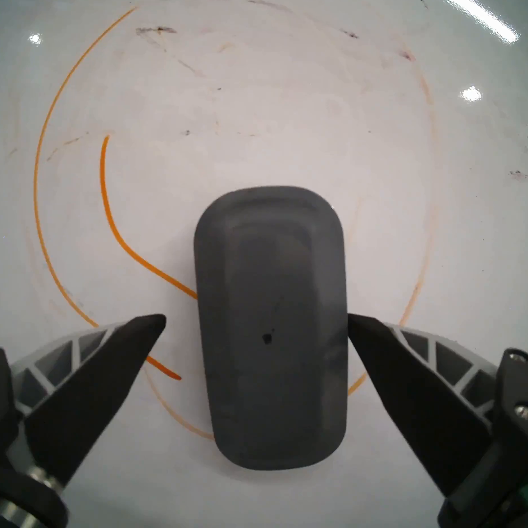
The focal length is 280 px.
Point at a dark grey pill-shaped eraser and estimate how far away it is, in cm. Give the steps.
Position in the image: (271, 318)
Edges: (200, 332), (347, 323)
Apparent size = sqrt((347 - 200)^2 + (332 - 323)^2) = 147 px
Actual size ≈ 5.9 cm
Distance from the camera = focal length * actual size / apparent size = 280 * 5.9 / 147 = 11.2 cm
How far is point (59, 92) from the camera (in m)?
0.122
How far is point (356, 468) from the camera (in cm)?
13.9
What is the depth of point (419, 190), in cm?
12.6
